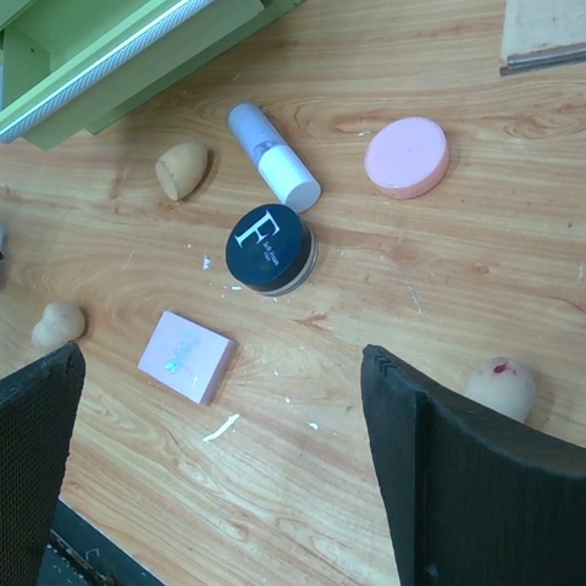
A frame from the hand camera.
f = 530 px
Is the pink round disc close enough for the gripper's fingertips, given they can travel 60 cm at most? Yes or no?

yes

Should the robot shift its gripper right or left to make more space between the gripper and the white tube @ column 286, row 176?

left

